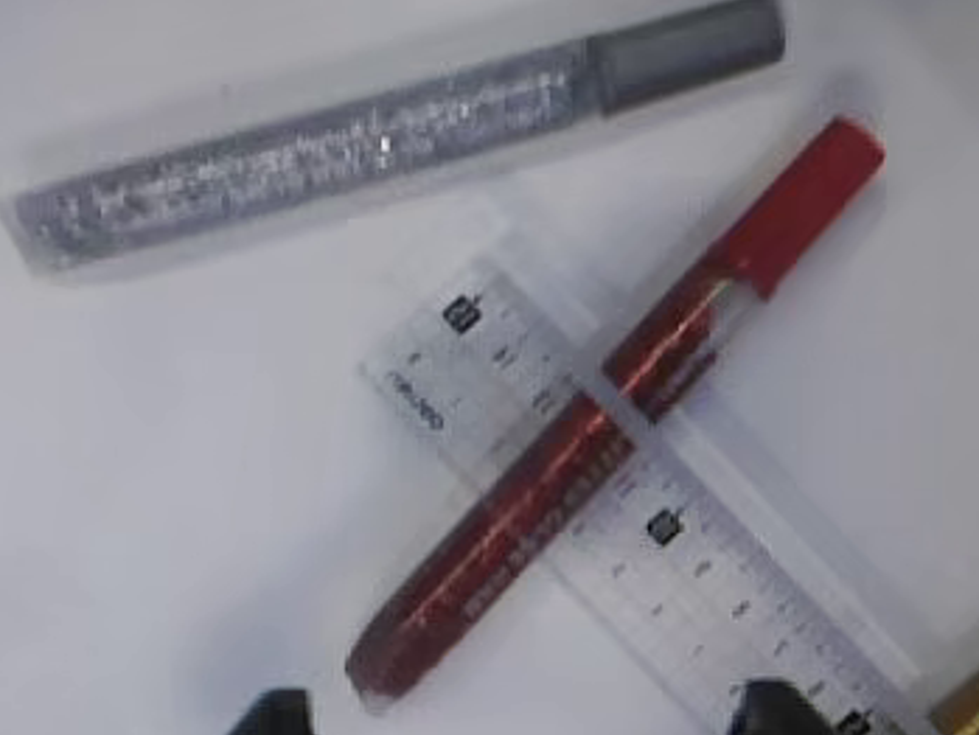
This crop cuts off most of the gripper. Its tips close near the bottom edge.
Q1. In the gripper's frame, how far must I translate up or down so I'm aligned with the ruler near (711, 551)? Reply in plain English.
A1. The TCP, moving up or down in the end effector's frame to center on the ruler near (711, 551), needs to go 1.9 inches down.

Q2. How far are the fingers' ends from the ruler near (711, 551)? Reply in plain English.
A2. Distance from the claw tips to the ruler near (711, 551) is estimated at 5.2 inches.

